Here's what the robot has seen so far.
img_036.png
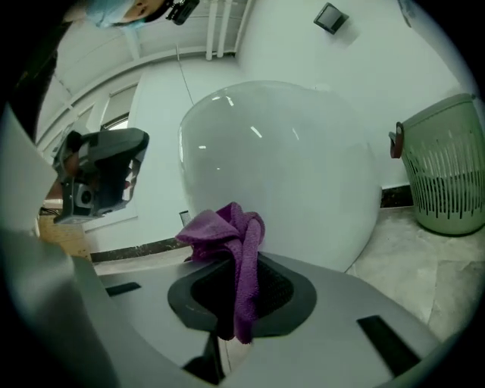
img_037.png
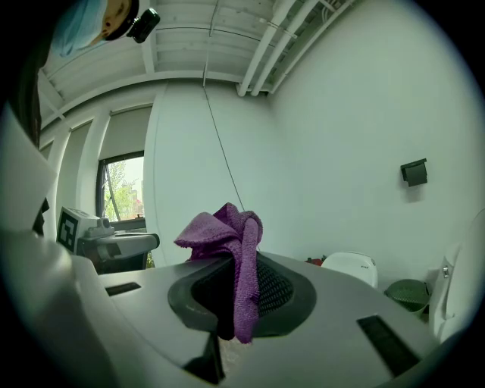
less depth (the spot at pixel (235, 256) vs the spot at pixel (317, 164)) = spot at pixel (235, 256)
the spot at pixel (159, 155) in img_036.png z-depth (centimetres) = 87
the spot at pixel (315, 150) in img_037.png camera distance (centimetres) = 101
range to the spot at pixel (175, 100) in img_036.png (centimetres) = 97
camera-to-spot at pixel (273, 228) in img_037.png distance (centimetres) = 110
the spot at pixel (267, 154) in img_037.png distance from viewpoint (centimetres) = 126
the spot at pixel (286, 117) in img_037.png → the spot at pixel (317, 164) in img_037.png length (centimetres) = 74
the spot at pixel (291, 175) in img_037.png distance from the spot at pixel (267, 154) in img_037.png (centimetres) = 39
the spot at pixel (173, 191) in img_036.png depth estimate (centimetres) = 86
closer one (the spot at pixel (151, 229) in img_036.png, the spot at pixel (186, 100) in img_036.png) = spot at pixel (151, 229) in img_036.png
